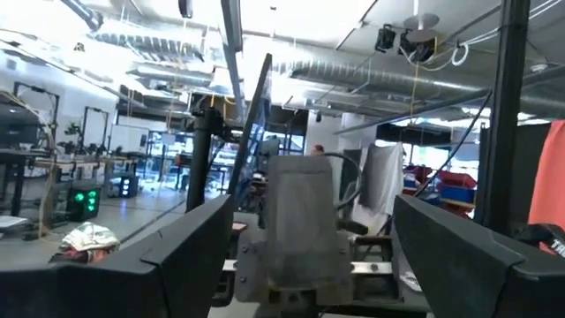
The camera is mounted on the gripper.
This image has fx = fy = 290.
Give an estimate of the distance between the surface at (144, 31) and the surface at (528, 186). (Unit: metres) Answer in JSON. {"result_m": 4.37}
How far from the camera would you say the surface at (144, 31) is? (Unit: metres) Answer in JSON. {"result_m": 3.70}
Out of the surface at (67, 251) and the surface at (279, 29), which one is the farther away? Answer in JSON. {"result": "surface at (279, 29)"}
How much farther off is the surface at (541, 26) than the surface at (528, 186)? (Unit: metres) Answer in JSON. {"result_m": 0.86}
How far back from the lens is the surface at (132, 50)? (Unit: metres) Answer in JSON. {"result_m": 4.02}
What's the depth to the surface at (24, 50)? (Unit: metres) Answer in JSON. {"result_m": 3.86}
